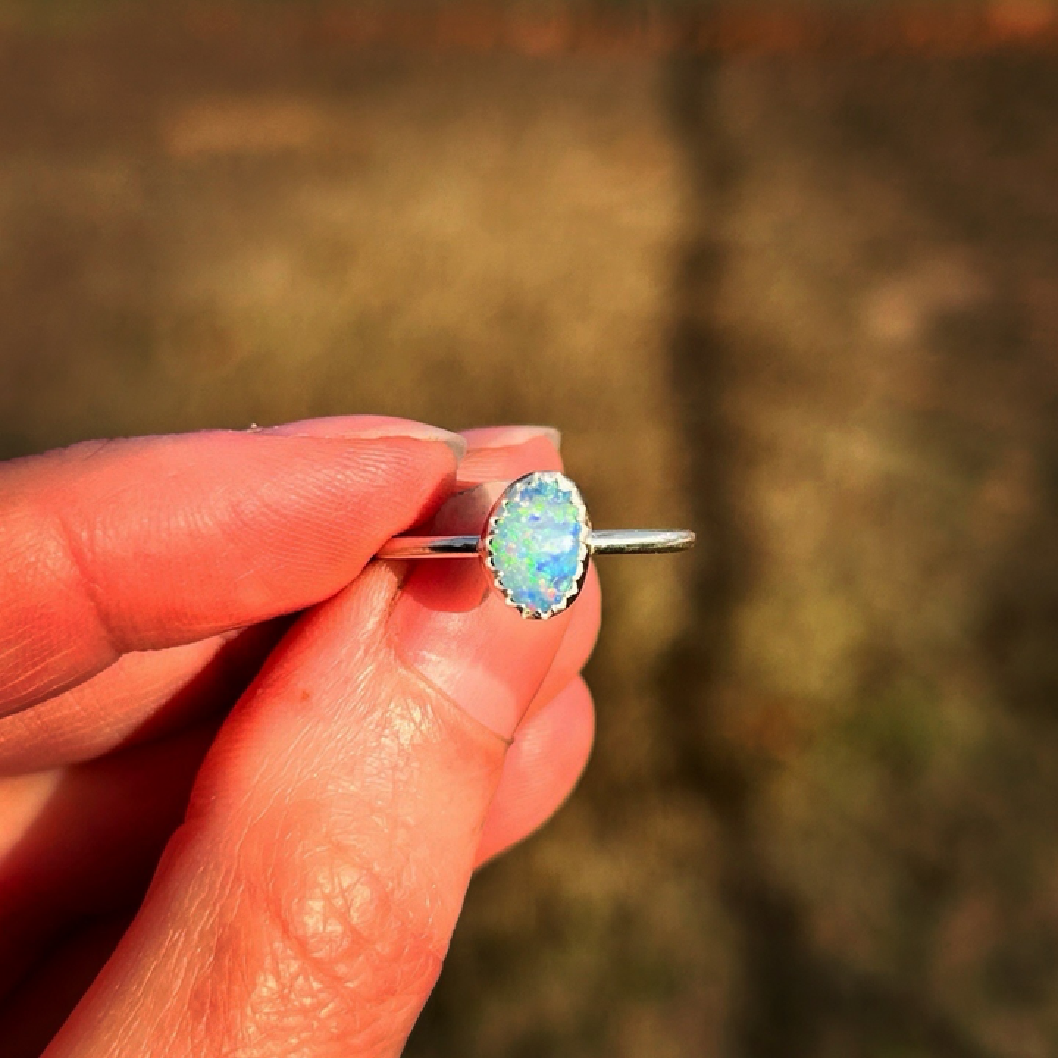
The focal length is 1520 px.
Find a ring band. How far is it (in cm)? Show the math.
Location: (595, 544)
Edges: (378, 553), (692, 538)
Apparent size = √((692 − 378)² + (553 − 538)²) = 314 px
Actual size ≈ 1.9 cm
Distance from the camera = focal length × actual size ÷ apparent size = 1520 × 1.9 ÷ 314 = 9.2 cm
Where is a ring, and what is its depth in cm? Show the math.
Location: (540, 544)
Edges: (378, 553), (692, 535)
Apparent size = √((692 − 378)² + (553 − 535)²) = 315 px
Actual size ≈ 1.9 cm
Distance from the camera = focal length × actual size ÷ apparent size = 1520 × 1.9 ÷ 315 = 9.2 cm
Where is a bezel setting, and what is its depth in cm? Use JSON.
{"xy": [498, 522], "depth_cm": 9.1}
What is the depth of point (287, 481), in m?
0.095
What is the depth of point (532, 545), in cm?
9.1
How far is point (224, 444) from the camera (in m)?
0.094
